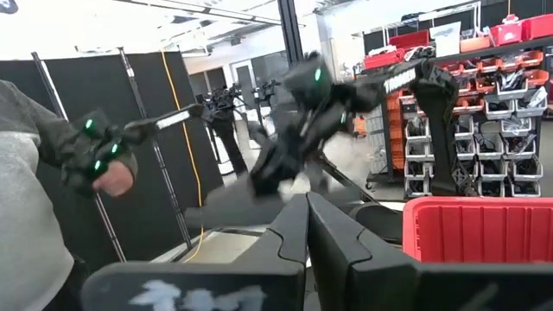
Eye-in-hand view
> Quick one: depth of the point at x=384, y=134 (metres)? A rough figure will do.
Approximately 2.60 meters.
> Quick one: depth of the point at x=158, y=178 (metres)? A rough figure will do.
Approximately 2.42 meters.
> Pick the farther one: the point at x=376, y=266 or the point at x=438, y=175.
The point at x=438, y=175.
> Looking at this photo, is the point at x=434, y=73 or the point at x=327, y=281 farther from where the picture was taken?
The point at x=434, y=73.
> depth of the point at x=390, y=60
[metres] A rough figure will do.
Approximately 2.32 meters.
> how far away is the point at x=327, y=281 from the point at x=434, y=73
[metres] A rough figure will do.
Approximately 0.64 meters.
> Give the 3D distance separating the point at x=158, y=178 and the point at x=376, y=266. [metres] A rough figure will do.
Approximately 2.59 meters.
